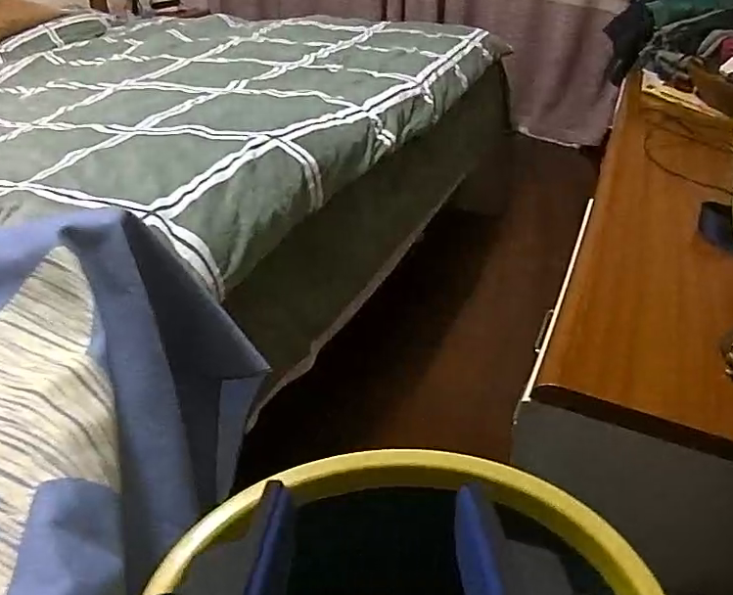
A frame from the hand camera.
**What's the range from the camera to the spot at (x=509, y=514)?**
11.1 inches

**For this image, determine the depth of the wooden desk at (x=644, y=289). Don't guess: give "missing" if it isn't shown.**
25.8 inches

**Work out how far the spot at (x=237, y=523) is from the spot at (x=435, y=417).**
43.5 inches

